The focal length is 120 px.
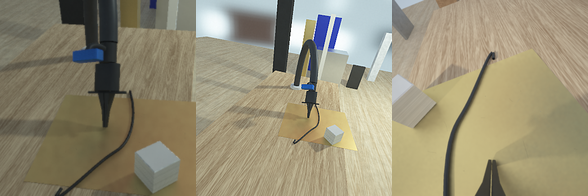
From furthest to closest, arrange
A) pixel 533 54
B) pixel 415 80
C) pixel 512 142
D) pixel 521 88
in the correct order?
1. pixel 415 80
2. pixel 533 54
3. pixel 521 88
4. pixel 512 142

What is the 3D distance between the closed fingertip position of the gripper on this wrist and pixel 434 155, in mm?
86

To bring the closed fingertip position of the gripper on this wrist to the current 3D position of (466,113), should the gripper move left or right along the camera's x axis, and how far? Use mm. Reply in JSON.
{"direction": "left", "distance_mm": 42}

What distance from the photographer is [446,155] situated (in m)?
0.158

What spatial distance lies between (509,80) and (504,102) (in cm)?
4.5

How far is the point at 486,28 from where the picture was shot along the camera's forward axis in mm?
331

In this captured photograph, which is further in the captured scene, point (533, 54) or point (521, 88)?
point (533, 54)

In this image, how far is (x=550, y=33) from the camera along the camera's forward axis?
250mm

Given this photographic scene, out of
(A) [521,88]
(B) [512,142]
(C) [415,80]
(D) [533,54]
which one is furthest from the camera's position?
(C) [415,80]

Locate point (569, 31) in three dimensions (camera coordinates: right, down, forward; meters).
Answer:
(0.161, -0.135, 0.238)

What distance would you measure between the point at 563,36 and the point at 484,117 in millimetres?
225

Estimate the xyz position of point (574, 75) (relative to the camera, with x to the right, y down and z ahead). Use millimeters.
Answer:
(130, -34, 182)

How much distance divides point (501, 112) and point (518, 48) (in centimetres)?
15.3

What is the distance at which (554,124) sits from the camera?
150 mm

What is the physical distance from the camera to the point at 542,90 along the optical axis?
0.181 m

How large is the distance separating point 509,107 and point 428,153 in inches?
5.46

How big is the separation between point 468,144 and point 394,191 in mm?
113

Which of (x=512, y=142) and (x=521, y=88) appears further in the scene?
(x=521, y=88)

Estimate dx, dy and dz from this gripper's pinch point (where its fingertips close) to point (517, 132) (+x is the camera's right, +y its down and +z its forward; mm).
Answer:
(34, -33, 15)

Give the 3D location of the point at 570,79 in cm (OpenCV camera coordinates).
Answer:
(12.4, -2.8, 18.0)

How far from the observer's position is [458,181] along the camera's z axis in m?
0.144

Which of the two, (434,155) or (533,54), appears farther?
(533,54)

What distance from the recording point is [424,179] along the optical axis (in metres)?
0.154

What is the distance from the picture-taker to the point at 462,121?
0.187m

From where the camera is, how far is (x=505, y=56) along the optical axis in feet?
0.809

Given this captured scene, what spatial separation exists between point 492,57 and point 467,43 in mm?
113
